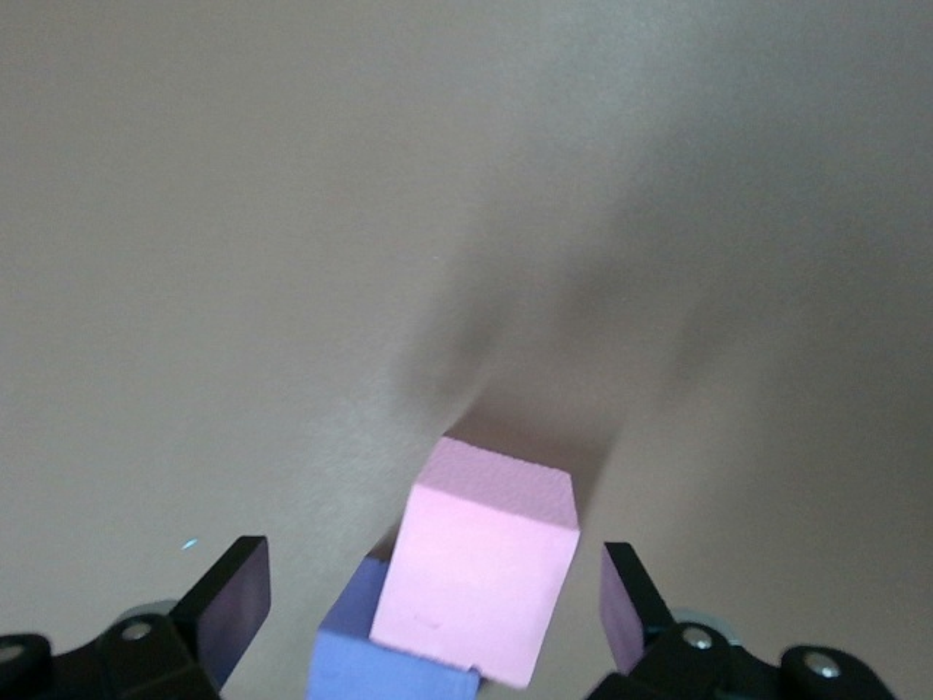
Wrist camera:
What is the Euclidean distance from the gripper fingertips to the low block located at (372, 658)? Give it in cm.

6.8 centimeters

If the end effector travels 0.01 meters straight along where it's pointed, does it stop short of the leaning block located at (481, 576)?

yes

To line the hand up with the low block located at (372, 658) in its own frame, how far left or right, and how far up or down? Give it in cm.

left 2.6 centimeters; down 5.2 centimeters

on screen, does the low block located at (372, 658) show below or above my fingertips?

below

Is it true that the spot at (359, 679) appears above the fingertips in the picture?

no

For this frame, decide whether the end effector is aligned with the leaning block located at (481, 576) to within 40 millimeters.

yes

